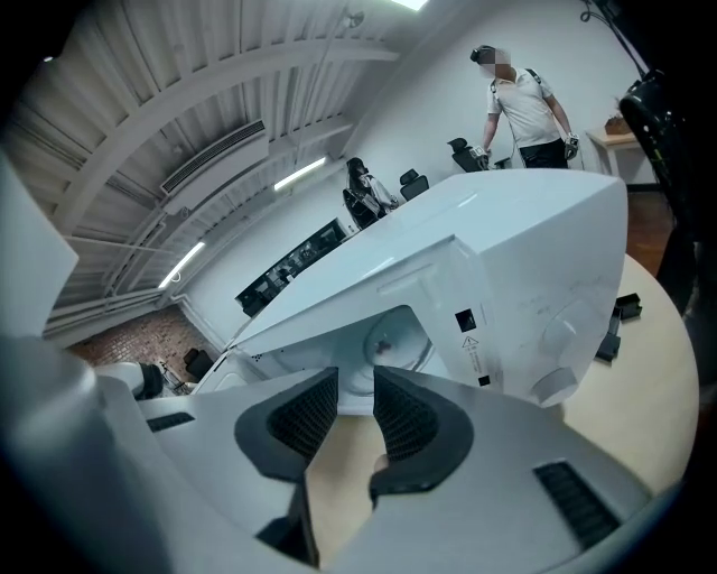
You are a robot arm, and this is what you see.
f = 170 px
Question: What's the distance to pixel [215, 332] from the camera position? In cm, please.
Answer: 337.3 centimetres

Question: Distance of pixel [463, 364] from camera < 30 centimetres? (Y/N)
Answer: Y

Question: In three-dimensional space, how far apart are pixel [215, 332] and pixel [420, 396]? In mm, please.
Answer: 4926 millimetres

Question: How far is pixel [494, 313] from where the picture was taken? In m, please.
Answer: 0.084 metres

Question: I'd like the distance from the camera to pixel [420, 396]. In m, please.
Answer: 0.064 metres

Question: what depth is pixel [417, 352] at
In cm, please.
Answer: 28.7 centimetres

